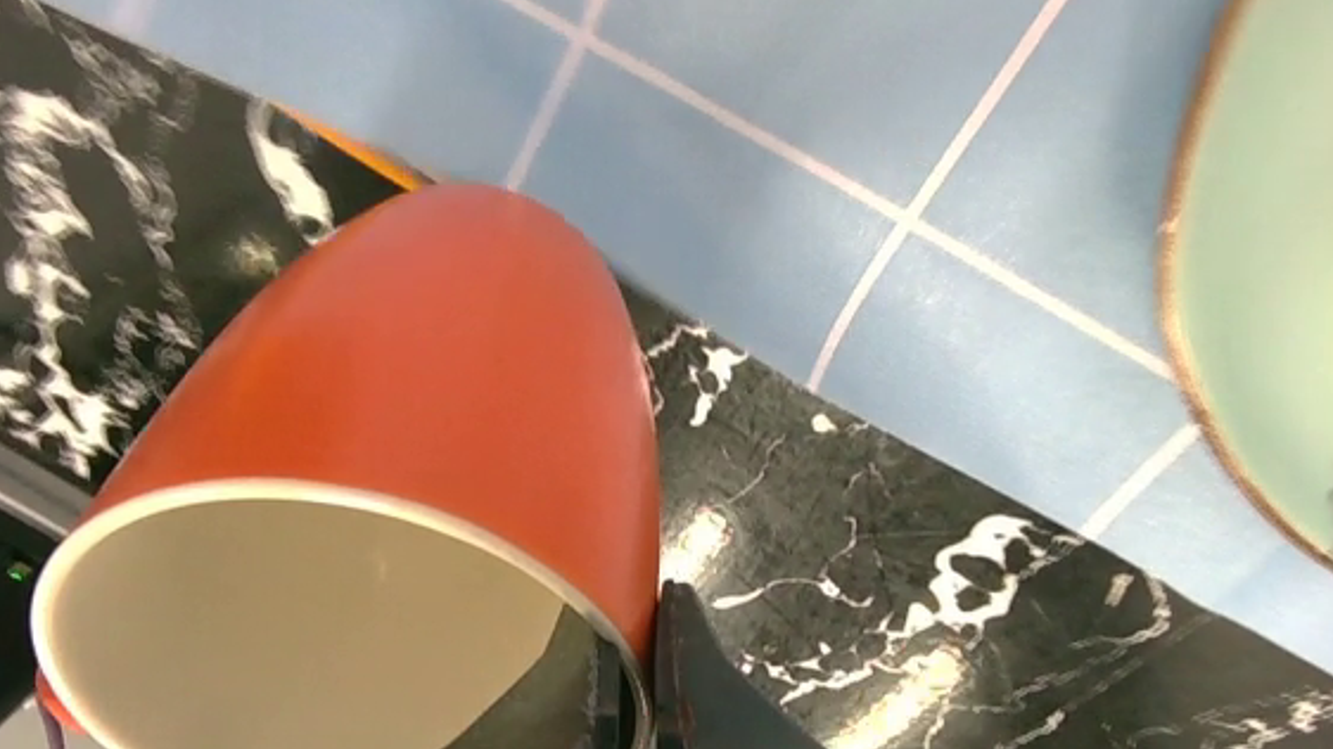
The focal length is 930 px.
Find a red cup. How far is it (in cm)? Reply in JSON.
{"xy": [347, 534], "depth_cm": 16.8}
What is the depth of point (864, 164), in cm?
20.3
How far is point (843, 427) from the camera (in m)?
0.245
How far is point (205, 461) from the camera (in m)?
0.103
